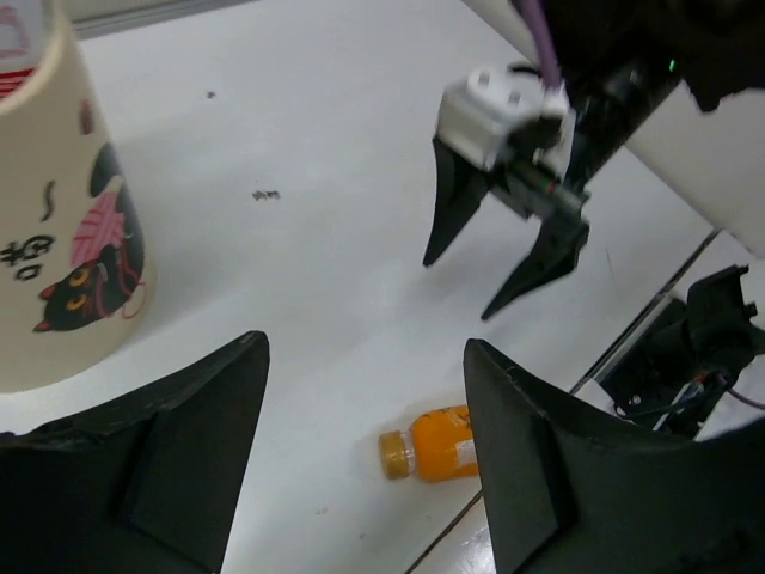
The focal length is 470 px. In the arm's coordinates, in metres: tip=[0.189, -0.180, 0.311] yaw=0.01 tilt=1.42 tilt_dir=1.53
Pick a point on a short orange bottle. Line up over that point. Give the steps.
Short orange bottle: pixel (434, 451)
Where the gripper would land: (285, 481)
Error right in the picture ≈ 0.118 m
Error up in the picture ≈ 0.022 m
Picture right, in the arm's axes = (cos(yaw), sin(yaw)) = (cos(0.01), sin(0.01)) = (1.000, 0.010)
Picture up, in the arm's axes = (-sin(yaw), cos(yaw)) = (-0.010, 1.000)
Move = error right · picture right + error up · picture up = 0.118 · (1.000, 0.010) + 0.022 · (-0.010, 1.000) = (0.118, 0.023) m
New position = tip + move = (0.189, -0.180) + (0.118, 0.023) = (0.307, -0.157) m
Length of the move = √(0.118² + 0.023²) = 0.120 m
Lined up already (within 0.02 m)? 0.120 ≥ 0.02, so no
